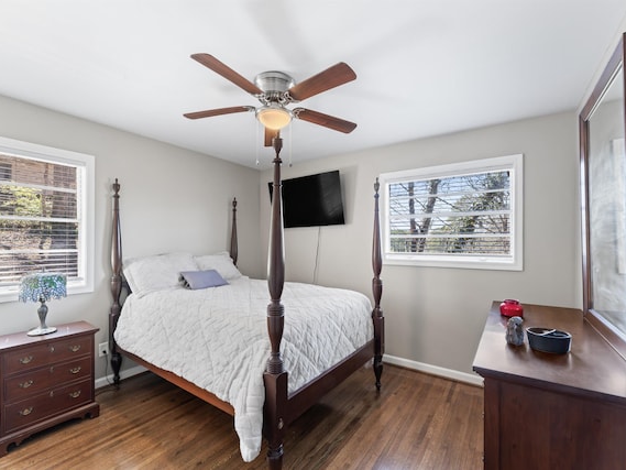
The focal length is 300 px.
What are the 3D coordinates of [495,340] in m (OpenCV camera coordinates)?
(0.90, 0.52, 1.50)

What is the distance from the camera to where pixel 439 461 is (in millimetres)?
1935

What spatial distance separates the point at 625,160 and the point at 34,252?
390 centimetres

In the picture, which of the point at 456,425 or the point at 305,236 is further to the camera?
the point at 305,236

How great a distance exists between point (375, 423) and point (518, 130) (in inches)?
111

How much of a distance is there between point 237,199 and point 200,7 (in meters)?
2.92

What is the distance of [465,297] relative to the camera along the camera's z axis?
302 centimetres

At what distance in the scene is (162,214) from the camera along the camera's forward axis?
3.36 meters

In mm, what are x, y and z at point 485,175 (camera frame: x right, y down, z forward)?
(1712, -588, 3019)

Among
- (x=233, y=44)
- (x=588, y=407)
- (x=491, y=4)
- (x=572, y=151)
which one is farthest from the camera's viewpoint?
(x=572, y=151)

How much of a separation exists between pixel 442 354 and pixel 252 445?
2.27 meters

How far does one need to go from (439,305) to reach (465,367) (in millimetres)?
631

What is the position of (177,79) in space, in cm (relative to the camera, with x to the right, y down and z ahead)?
(-93, -106, 207)

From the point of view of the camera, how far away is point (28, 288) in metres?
2.16

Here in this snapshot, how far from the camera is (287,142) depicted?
11.1ft

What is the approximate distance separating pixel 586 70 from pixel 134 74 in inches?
117

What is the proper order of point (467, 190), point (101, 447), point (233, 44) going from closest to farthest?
point (233, 44) < point (101, 447) < point (467, 190)

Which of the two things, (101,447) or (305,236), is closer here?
(101,447)

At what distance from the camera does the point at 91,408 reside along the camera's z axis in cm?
235

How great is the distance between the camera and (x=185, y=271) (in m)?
3.18

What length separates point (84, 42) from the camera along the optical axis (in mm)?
1688

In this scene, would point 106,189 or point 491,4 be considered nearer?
point 491,4

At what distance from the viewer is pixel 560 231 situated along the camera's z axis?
8.55 feet
